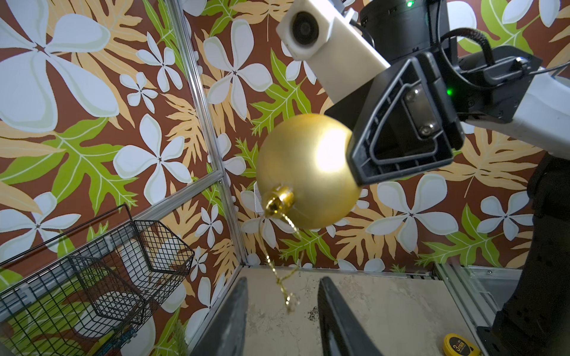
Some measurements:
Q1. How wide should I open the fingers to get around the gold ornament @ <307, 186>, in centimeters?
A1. 4.2 cm

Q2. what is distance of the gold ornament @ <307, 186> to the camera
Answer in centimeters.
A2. 8.3 cm

